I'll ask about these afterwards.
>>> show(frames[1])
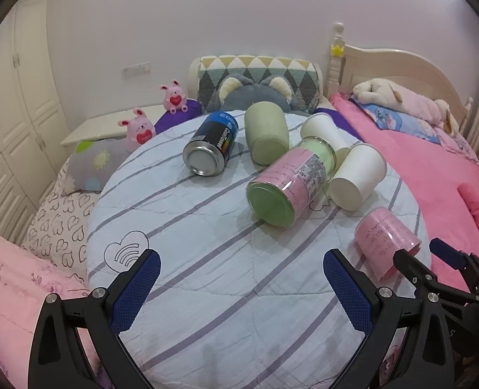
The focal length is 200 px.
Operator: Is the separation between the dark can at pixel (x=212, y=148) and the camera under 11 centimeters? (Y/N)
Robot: N
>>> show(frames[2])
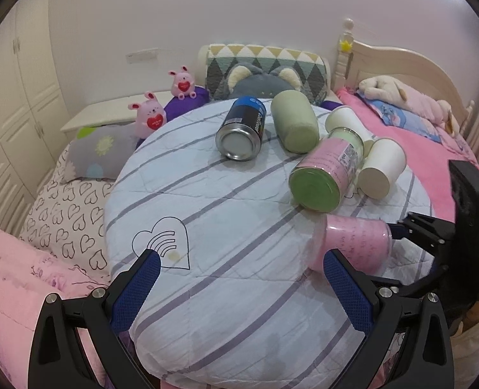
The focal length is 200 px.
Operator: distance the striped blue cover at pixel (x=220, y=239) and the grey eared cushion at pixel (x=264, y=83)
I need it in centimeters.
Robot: 82.7 centimeters
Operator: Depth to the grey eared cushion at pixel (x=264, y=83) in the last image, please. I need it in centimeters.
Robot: 79.5 centimeters
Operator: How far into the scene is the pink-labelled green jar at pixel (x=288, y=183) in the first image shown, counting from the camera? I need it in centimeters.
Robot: 19.5 centimeters
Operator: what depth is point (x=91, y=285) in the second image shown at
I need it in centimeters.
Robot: 38.1 centimeters
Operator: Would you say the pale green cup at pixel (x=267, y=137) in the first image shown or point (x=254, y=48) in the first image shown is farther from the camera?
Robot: point (x=254, y=48) in the first image shown
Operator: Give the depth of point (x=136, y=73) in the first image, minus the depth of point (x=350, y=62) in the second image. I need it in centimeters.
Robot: 14.8 centimeters
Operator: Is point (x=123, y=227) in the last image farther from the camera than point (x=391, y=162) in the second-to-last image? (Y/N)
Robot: N
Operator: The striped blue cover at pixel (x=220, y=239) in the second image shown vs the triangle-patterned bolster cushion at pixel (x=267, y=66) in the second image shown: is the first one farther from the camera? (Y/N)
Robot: N
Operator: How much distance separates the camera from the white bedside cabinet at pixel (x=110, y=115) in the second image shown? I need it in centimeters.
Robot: 96.3 centimeters
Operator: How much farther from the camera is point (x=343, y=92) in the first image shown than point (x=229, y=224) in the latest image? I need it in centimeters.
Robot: 80.6 centimeters
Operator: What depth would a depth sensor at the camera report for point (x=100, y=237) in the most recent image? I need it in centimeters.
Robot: 63.4 centimeters
